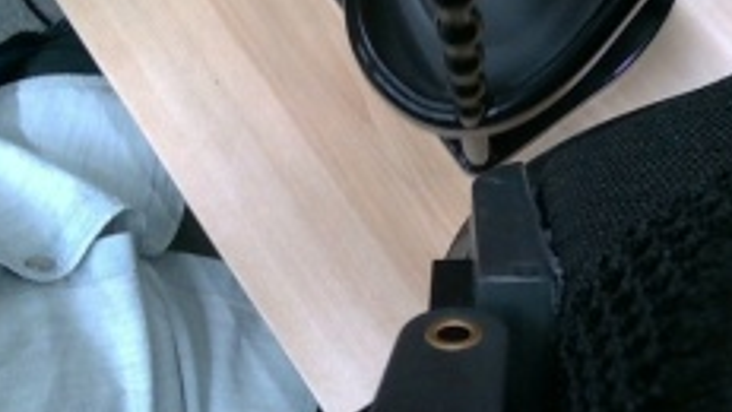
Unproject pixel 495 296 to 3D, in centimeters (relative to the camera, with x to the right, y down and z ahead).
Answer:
(1.6, 1.1, 8.2)

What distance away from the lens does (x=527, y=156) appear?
1.349 ft

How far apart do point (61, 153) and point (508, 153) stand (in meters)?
0.330

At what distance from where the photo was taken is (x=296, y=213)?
1.441ft

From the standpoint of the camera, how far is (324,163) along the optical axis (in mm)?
440

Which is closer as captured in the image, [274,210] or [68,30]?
[274,210]

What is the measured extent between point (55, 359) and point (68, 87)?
0.218 metres

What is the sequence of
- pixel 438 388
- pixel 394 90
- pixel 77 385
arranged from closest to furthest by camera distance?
pixel 438 388
pixel 394 90
pixel 77 385

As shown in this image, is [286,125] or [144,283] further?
[144,283]

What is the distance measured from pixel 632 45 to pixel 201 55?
277mm

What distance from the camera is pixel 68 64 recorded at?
0.581 meters

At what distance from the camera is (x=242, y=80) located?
1.507 feet

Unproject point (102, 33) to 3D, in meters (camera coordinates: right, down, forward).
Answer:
(-0.171, -0.115, 0.485)

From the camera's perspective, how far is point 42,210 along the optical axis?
1.564ft

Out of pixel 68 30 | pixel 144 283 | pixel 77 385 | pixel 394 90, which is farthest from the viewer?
pixel 68 30

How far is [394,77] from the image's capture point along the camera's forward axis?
13.02 inches

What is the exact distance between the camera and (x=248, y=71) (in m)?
0.459

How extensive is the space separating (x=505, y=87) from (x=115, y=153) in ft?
1.096

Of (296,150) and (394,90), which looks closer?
(394,90)

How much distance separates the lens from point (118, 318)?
460 millimetres

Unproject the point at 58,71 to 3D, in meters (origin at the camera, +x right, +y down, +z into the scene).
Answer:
(-0.237, -0.107, 0.580)

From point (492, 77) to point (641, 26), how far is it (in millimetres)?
154

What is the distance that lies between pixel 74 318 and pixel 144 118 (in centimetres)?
13.0
